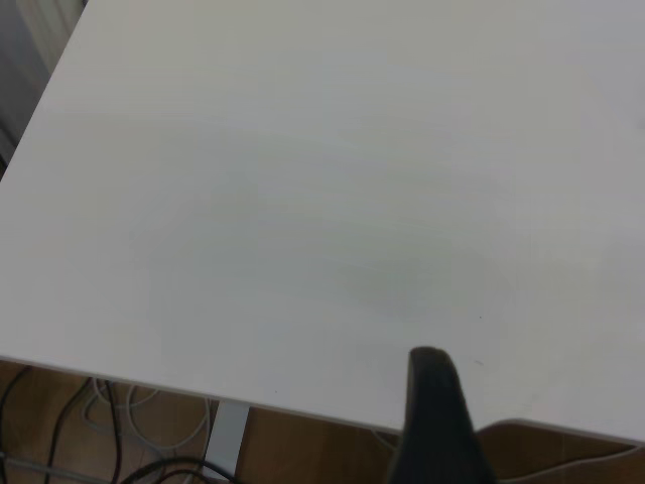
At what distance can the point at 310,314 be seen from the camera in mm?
479

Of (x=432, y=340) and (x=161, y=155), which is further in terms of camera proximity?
(x=161, y=155)

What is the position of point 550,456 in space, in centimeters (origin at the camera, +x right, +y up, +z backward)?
(42.0, -39.4, -118.3)

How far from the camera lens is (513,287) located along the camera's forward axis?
496 mm

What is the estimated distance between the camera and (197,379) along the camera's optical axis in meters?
0.452

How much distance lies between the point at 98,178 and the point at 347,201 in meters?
0.212

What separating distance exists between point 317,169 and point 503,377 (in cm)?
23.0

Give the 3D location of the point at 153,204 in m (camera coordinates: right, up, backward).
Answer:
(-0.147, 0.038, -0.518)

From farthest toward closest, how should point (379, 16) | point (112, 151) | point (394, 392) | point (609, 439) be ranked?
point (379, 16)
point (112, 151)
point (609, 439)
point (394, 392)

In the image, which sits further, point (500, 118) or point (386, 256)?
point (500, 118)

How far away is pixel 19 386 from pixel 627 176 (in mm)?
1153

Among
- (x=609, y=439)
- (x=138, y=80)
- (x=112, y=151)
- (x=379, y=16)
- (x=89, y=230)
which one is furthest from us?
(x=379, y=16)

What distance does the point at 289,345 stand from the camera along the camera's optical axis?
1.531 feet

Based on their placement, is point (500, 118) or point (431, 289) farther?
point (500, 118)

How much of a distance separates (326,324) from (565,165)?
0.260 metres

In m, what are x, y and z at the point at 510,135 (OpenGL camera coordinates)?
(0.164, 0.103, -0.562)

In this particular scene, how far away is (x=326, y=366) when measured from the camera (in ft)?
1.510

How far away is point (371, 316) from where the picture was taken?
0.480 m

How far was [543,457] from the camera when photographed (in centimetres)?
118.2

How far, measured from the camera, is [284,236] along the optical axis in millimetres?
509

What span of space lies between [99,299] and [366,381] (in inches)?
8.41

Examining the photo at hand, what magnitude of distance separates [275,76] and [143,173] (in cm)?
15.6

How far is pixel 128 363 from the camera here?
1.496 feet
